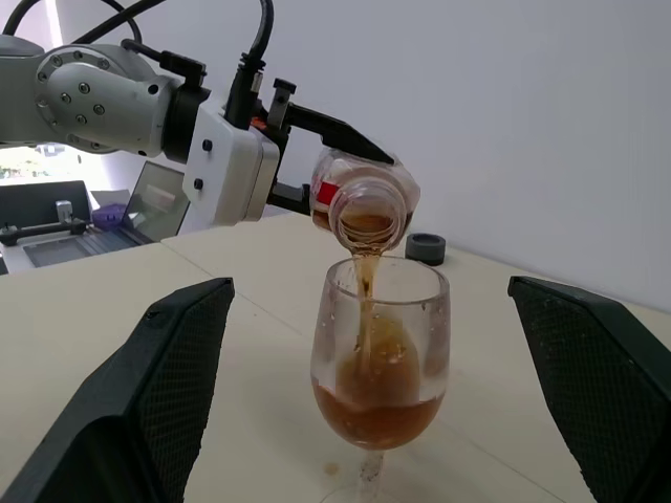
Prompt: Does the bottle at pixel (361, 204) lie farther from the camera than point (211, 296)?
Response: yes

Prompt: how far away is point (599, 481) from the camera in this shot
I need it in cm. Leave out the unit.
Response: 7.0

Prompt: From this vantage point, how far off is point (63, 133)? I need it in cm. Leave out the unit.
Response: 23.5

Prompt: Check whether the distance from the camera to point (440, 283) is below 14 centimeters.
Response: no

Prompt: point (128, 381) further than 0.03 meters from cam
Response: yes

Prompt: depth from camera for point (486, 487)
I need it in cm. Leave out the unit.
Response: 27.4

